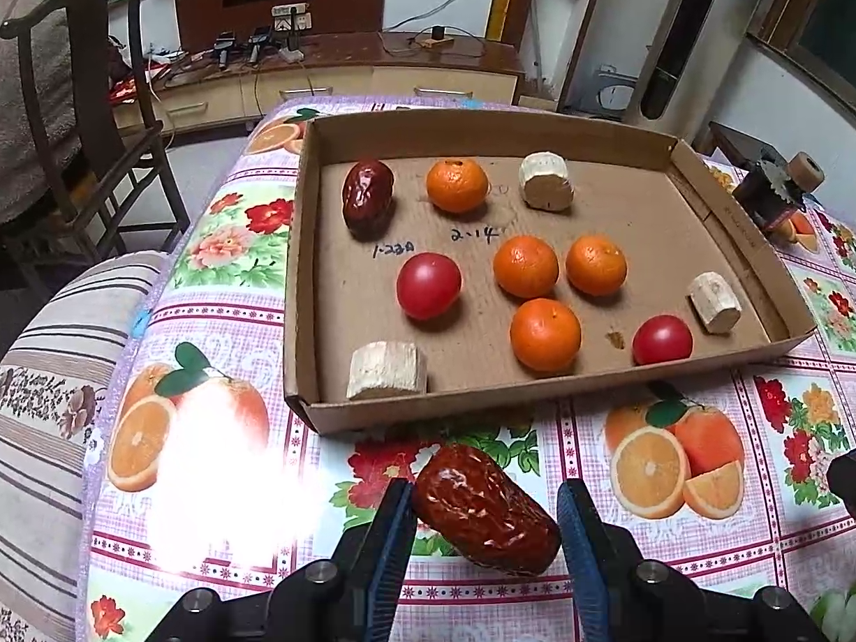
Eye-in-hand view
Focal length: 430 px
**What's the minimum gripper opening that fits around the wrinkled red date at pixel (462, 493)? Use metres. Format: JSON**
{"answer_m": 0.023}

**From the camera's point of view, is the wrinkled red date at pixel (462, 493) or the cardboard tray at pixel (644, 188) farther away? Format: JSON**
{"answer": "cardboard tray"}

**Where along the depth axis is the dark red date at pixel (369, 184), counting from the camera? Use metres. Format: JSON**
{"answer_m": 0.213}

